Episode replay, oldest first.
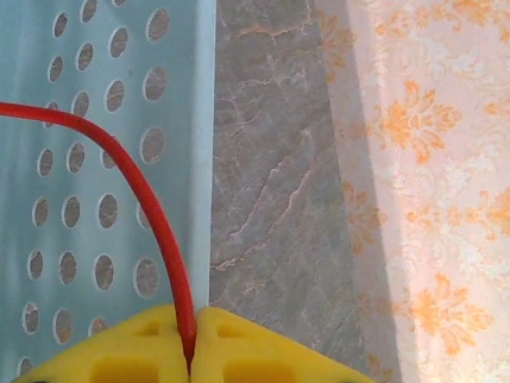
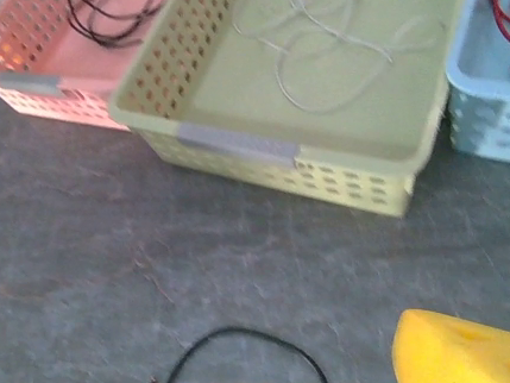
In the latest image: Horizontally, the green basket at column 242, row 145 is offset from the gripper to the right.
